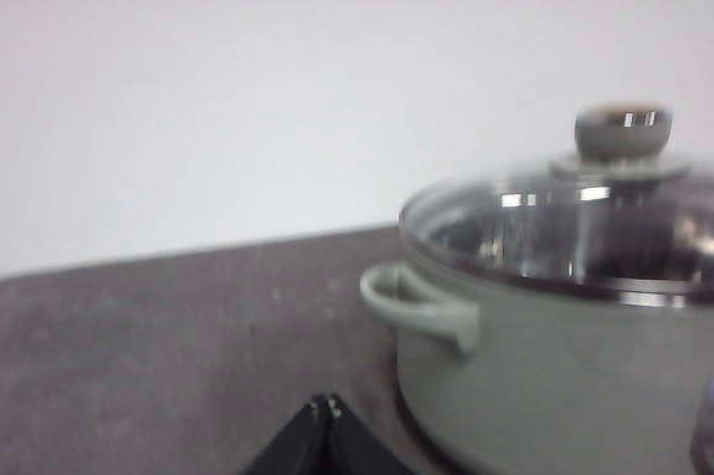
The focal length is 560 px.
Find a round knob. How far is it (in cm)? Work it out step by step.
Location: (612, 133)
Edges: (621, 106), (625, 159)
Apparent size = √((625 − 621)² + (159 − 106)²) = 53 px
Real size ≈ 2.7 cm
Depth = focal length × real size / apparent size = 560 × 2.7 / 53 = 28.5 cm
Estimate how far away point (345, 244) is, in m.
0.752
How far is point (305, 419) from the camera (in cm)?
11.6
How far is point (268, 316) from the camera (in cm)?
56.0
